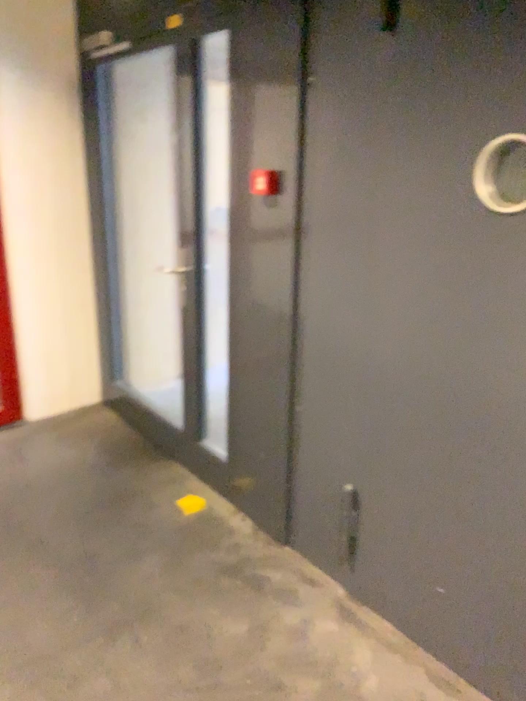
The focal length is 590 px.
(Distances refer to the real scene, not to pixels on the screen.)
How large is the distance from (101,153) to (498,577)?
2.94 meters

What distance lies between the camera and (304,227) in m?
2.16

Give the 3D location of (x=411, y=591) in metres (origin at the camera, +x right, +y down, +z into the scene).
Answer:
(0.51, 0.85, 2.02)

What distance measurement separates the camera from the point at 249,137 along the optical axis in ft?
7.57

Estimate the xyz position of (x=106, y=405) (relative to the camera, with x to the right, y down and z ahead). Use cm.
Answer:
(-100, 40, 381)

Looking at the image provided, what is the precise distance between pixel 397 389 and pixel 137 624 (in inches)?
47.9

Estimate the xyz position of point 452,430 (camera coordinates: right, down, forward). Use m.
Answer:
(0.57, 0.26, 1.78)

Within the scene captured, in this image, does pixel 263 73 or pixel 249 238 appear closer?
pixel 263 73

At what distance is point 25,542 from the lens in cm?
247

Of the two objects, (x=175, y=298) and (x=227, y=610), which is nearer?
(x=227, y=610)

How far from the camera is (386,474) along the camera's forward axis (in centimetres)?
204

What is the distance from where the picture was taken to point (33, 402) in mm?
3621

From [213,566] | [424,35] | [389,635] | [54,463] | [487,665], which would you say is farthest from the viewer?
[54,463]

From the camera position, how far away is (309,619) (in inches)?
83.0

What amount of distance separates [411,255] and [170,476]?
5.92 ft

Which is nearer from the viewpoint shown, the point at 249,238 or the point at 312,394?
the point at 312,394

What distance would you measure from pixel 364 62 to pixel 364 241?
1.78ft

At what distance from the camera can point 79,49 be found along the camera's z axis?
10.9ft

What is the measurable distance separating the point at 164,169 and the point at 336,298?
2140mm

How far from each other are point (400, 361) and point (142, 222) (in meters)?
2.39

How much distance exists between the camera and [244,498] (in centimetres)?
277

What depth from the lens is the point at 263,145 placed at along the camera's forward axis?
2246 millimetres

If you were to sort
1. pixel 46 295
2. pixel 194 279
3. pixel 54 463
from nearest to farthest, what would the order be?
1. pixel 194 279
2. pixel 54 463
3. pixel 46 295
